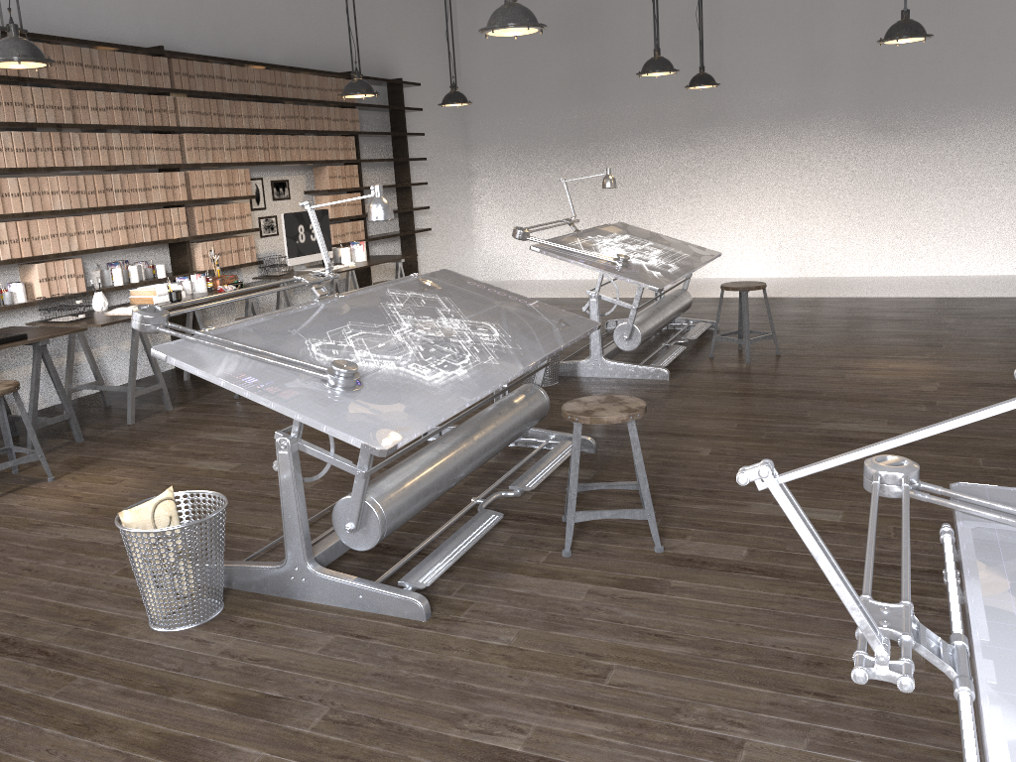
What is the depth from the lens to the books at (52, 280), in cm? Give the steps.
Opposite edges: (51, 261), (55, 296)
True span parallel to the image plane ≈ 22.9 cm
Apparent span = √((55 - 51)² + (296 - 261)²) = 35 px
Focal length ≈ 880 px
Depth = focal length × true span / apparent span = 880 × 22.9 / 35 = 575.8 cm
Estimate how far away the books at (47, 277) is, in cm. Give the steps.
Opposite edges: (42, 263), (47, 297)
True span parallel to the image plane ≈ 22.7 cm
Apparent span = √((47 - 42)² + (297 - 263)²) = 34 px
Depth = focal length × true span / apparent span = 880 × 22.7 / 34 = 587.5 cm
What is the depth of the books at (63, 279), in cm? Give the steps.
Opposite edges: (60, 259), (65, 294)
True span parallel to the image plane ≈ 22.9 cm
Apparent span = √((65 - 60)² + (294 - 259)²) = 35 px
Depth = focal length × true span / apparent span = 880 × 22.9 / 35 = 575.8 cm
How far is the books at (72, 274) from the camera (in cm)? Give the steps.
Opposite edges: (68, 259), (72, 293)
True span parallel to the image plane ≈ 23.5 cm
Apparent span = √((72 - 68)² + (293 - 259)²) = 34 px
Depth = focal length × true span / apparent span = 880 × 23.5 / 34 = 608.2 cm
